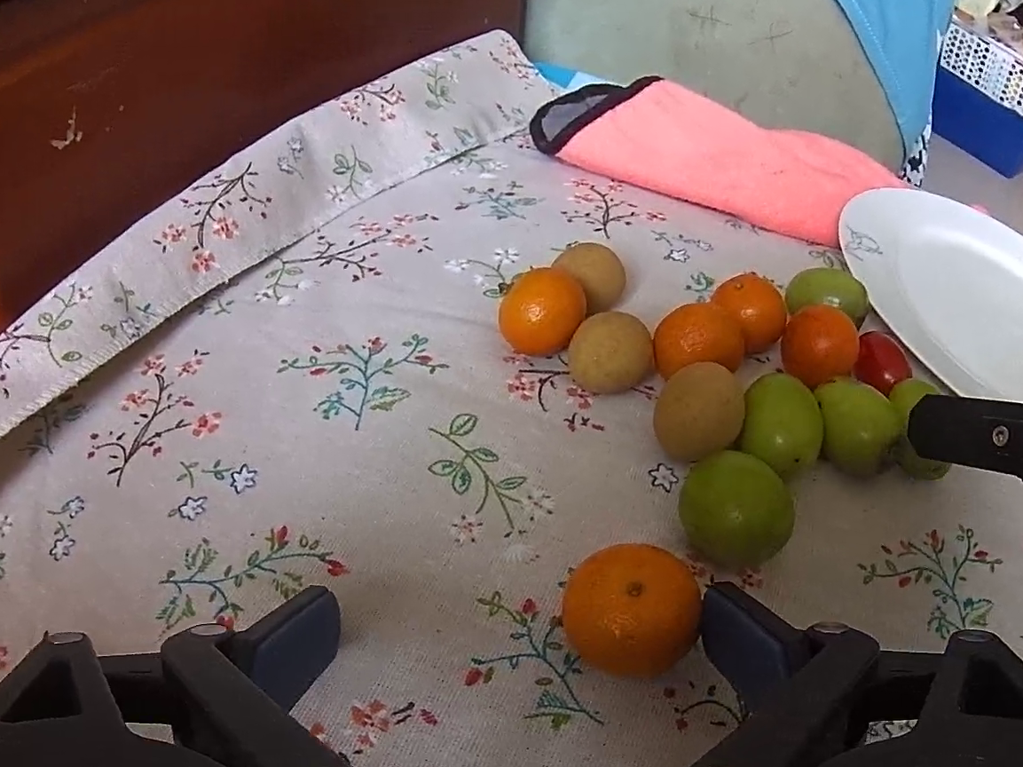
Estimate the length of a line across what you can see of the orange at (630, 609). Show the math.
True size ≈ 3.2 cm
Endpoints: (626, 676), (635, 544)
Size in the image = √((635 - 626)² + (676 - 544)²) = 132 px
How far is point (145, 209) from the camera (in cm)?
25.3
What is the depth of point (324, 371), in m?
0.225
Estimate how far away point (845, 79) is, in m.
0.384
